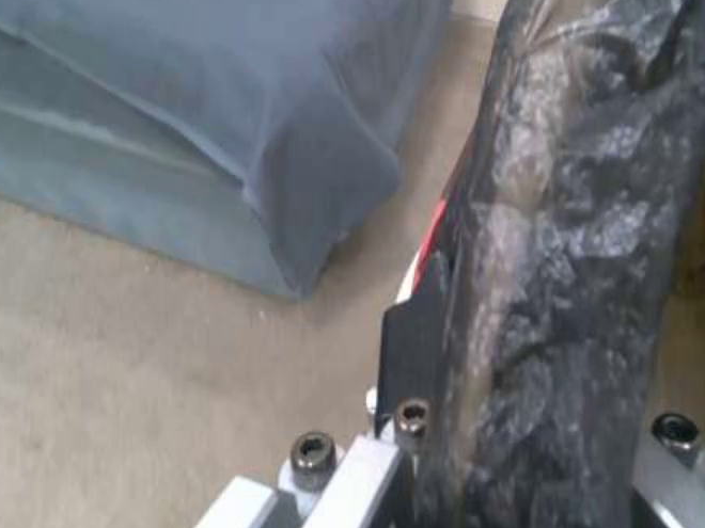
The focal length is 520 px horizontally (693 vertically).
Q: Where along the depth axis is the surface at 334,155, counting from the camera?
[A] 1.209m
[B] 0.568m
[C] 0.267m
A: B
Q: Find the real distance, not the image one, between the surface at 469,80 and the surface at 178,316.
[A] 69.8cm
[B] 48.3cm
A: A
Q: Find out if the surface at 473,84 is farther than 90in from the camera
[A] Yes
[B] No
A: B
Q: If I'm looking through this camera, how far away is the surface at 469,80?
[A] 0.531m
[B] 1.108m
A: B
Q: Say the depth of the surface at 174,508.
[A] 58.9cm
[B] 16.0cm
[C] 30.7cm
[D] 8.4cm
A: A
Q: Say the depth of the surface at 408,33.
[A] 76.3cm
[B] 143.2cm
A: A
